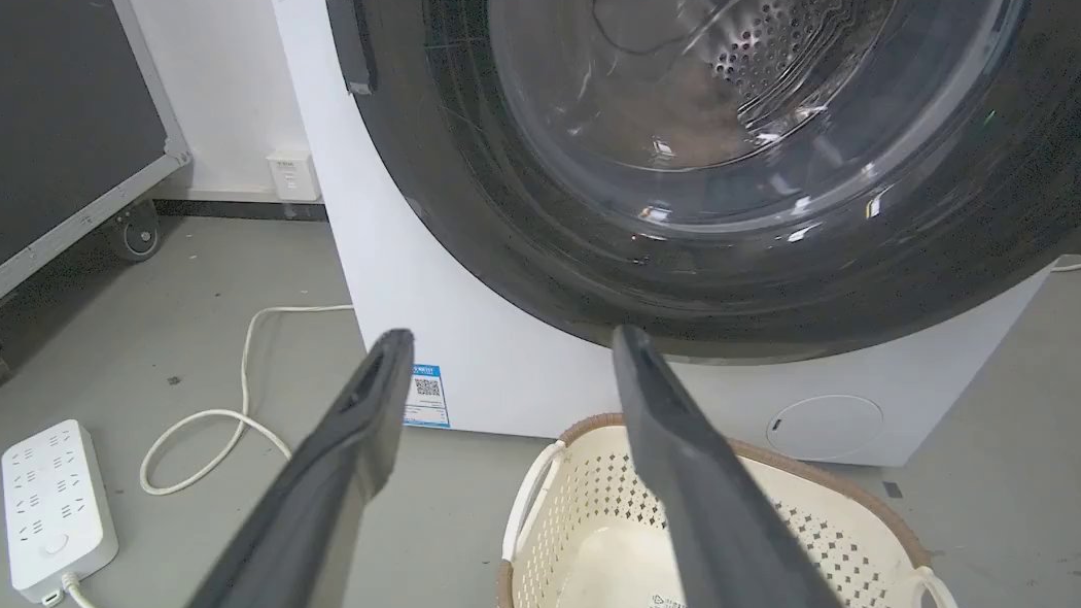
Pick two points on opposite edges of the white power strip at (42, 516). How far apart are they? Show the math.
Real span ≈ 11.3 cm
Opposite edges: (6, 526), (105, 501)
Span in pixels = √((105 − 6)² + (526 − 501)²) = 102 px
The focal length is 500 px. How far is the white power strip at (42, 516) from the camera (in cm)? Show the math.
Depth = focal length × real span ÷ span in pixels = 500 × 11.3 ÷ 102 = 55.4 cm
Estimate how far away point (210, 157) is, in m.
1.070
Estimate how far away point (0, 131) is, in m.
0.687
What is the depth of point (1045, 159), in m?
0.290
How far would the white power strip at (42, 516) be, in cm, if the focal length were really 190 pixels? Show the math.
Depth = focal length × real span ÷ span in pixels = 190 × 11.3 ÷ 102 = 21.0 cm
